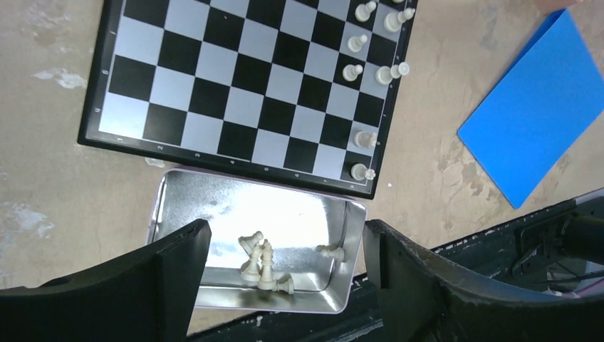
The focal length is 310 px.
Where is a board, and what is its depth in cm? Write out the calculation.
Pixel: (221, 94)
Opposite edges: (97, 43), (394, 101)
Span in the image = √((394 − 97)² + (101 − 43)²) = 303 px
Actual span ≈ 28.1 cm
Depth = focal length × actual span / span in the image = 310 × 28.1 / 303 = 28.7 cm
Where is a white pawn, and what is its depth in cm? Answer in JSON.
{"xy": [353, 70], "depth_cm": 30.3}
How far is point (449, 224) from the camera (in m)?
0.399
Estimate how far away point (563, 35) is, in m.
0.407
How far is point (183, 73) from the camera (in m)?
0.265
